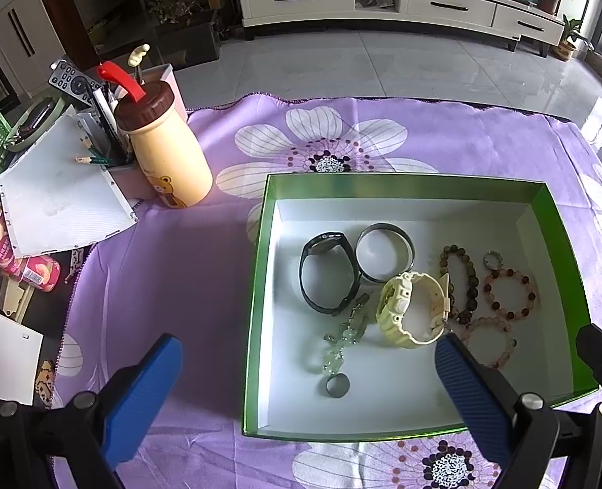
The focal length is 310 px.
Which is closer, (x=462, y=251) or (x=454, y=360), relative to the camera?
(x=454, y=360)

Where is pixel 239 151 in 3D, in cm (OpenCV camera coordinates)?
(-8.1, -12.1, 38.7)

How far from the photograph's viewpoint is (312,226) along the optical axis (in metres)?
0.316

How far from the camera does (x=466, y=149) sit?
36.1 centimetres

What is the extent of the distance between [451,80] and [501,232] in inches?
49.91

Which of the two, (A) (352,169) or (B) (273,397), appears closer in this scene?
(B) (273,397)

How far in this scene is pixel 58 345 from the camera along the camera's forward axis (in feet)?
0.898

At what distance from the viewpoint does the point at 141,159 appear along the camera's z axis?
0.282 meters

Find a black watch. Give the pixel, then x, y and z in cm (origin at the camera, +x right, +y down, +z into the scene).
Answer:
(325,275), at (2.3, 2.9, 29.0)

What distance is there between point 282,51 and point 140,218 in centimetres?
142.3

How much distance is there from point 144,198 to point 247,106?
0.193 meters

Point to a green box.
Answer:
(561, 249)

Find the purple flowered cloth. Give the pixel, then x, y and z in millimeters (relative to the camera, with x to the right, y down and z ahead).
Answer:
(185, 290), at (-115, 46, 294)

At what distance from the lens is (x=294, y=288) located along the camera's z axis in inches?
11.26

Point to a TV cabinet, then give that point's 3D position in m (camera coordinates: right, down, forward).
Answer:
(388, 1), at (0.477, -1.350, 1.286)

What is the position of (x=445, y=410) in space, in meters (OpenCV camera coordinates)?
(0.122, 0.141, 0.217)

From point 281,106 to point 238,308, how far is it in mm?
299

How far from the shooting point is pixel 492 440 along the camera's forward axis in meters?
0.061

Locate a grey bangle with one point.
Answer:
(383, 252)

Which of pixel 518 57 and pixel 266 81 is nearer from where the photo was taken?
pixel 266 81

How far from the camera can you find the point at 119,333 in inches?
10.82

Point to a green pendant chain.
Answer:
(340, 341)

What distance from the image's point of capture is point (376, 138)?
0.370 meters
